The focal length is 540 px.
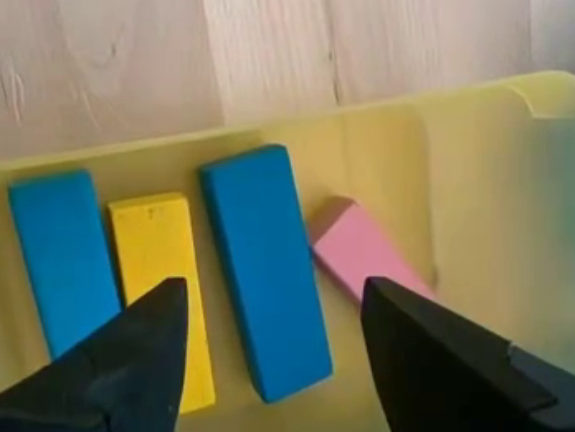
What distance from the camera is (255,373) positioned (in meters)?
0.200

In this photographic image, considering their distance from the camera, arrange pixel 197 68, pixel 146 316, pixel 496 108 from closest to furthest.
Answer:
pixel 146 316 → pixel 197 68 → pixel 496 108

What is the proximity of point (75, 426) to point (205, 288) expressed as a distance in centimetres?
14.8

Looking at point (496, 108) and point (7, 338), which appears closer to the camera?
point (7, 338)

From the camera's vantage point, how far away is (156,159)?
18.0cm

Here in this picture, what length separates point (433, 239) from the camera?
23.7 centimetres

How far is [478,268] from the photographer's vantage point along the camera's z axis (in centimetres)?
23.0

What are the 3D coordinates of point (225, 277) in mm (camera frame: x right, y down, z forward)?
(-23, 22, 196)

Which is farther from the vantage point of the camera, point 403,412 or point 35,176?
point 35,176

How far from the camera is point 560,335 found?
193 mm

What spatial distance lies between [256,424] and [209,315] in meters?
0.053

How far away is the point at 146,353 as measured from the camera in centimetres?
7.1

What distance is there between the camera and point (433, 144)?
227mm

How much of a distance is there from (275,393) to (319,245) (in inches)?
2.24

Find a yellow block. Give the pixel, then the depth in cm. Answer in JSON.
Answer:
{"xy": [154, 239], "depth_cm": 16.9}

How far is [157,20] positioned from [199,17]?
0.014 meters

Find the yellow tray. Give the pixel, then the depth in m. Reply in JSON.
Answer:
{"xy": [481, 199], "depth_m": 0.240}

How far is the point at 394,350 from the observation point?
10.2 cm

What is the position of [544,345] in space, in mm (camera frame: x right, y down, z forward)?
(90, 45, 200)
